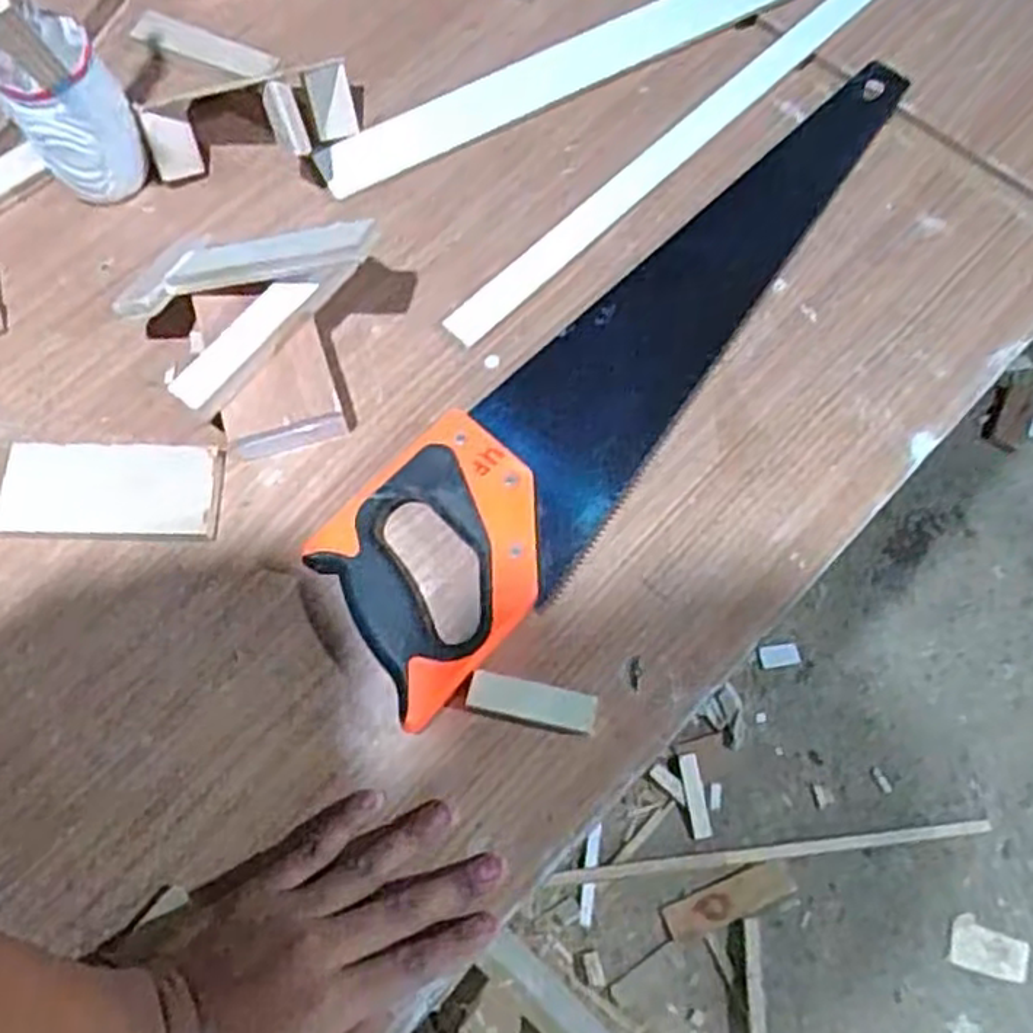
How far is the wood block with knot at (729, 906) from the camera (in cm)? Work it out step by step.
Edges: (665, 929), (790, 874)
True size ≈ 17.0 cm
Apparent size = √((790 - 665)² + (929 - 874)²) = 137 px
Focal length ≈ 920 px
Distance = focal length × true size / apparent size = 920 × 17.0 / 137 = 114.2 cm
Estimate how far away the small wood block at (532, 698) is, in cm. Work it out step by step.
Edges: (467, 688), (596, 718)
True size ≈ 6.9 cm
Apparent size = √((596 - 467)² + (718 - 688)²) = 132 px
Distance = focal length × true size / apparent size = 920 × 6.9 / 132 = 48.1 cm
